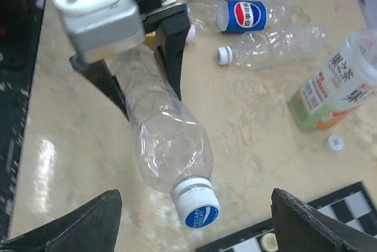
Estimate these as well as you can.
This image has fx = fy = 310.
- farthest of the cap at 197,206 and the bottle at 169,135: bottle
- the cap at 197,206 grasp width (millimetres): 28
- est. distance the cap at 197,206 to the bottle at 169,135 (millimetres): 65
